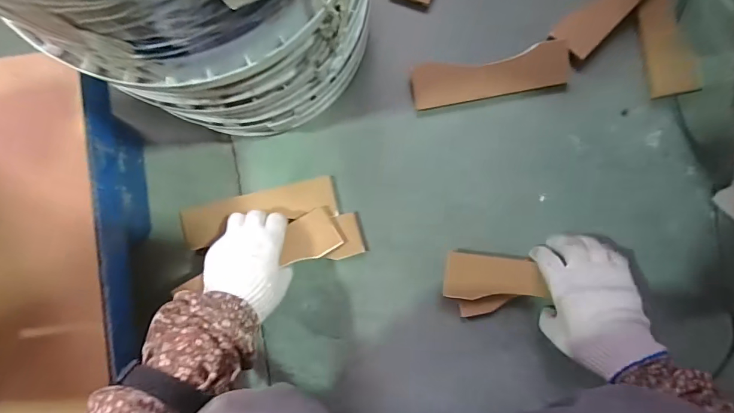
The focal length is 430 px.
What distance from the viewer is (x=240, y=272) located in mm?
450

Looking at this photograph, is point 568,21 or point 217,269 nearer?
point 217,269

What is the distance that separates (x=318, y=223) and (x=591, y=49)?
0.396 m

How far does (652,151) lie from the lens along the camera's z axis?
53.7 centimetres

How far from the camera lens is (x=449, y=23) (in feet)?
1.788

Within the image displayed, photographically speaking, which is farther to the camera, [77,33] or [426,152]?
[426,152]

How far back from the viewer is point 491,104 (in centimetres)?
54.5

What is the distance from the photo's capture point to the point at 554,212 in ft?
1.813

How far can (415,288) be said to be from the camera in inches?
21.55

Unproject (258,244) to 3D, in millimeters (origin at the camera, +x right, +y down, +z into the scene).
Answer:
(-118, 41, 468)

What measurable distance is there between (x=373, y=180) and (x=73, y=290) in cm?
34.2

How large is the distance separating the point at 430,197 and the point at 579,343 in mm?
234

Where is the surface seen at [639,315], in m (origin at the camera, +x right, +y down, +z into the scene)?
(0.282, 0.113, 0.444)

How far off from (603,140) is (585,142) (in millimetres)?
22

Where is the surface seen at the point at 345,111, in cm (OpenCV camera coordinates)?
(-2.8, -12.1, 54.5)

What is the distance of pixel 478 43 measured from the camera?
0.541 meters

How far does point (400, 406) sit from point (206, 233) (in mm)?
325

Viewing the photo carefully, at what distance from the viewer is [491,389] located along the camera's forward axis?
1.755ft

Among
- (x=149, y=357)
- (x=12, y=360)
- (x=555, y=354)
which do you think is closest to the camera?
(x=149, y=357)

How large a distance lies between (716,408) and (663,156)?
11.80 inches

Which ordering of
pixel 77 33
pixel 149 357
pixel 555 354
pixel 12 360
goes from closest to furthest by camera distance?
pixel 77 33 < pixel 149 357 < pixel 12 360 < pixel 555 354

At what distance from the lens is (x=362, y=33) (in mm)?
468

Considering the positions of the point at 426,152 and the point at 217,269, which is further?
the point at 426,152
